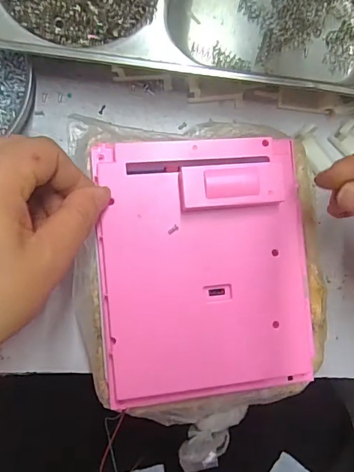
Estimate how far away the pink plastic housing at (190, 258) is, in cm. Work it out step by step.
Endpoints: (202, 140), (202, 396)
Real size ~ 15.4 cm
Size in pixels = 396 - 140 = 256 px
Focal length ~ 420 px
Distance = focal length * real size / size in pixels = 420 * 15.4 / 256 = 25.3 cm
